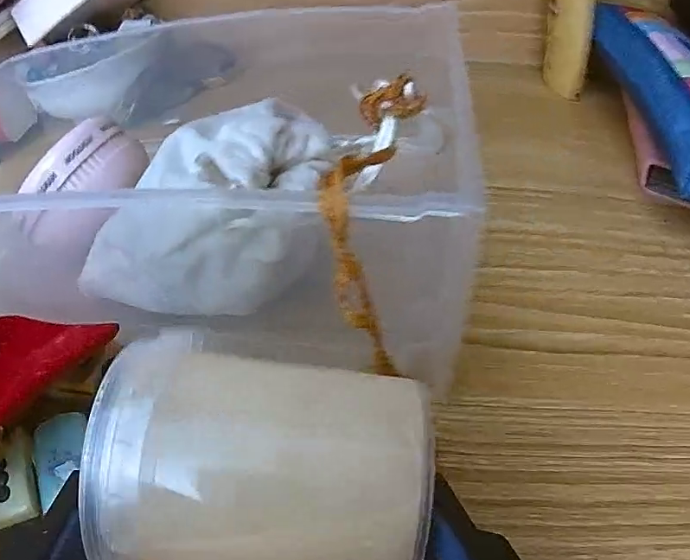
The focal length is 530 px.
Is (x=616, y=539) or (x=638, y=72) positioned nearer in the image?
(x=616, y=539)

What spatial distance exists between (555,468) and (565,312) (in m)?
0.066

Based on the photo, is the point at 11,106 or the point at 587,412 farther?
the point at 11,106

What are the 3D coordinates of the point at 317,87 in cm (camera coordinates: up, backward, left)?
(9.8, -26.1, 1.1)

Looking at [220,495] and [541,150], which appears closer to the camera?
[220,495]

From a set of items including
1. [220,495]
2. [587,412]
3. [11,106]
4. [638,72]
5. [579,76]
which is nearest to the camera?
[220,495]

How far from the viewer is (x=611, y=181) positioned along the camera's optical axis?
0.844 ft

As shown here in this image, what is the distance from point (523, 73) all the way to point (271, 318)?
288mm

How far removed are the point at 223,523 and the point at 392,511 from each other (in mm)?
31

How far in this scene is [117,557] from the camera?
0.085 metres

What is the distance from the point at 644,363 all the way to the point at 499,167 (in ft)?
0.415

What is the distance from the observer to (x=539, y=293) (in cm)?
20.2

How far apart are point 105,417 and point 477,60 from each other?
359 mm

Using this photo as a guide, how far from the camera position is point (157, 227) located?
139mm

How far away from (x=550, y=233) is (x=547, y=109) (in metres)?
0.127

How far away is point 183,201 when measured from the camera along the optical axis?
12.9cm

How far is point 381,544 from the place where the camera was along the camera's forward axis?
90mm

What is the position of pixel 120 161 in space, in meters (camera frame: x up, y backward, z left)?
(0.048, -0.191, 0.085)

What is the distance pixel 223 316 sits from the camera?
6.64 inches

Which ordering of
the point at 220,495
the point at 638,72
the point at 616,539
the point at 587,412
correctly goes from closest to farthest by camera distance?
the point at 220,495
the point at 616,539
the point at 587,412
the point at 638,72

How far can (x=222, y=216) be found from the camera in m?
0.131

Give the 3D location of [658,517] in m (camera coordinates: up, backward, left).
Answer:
(-0.069, -0.136, -0.103)

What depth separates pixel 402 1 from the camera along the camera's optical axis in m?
0.335
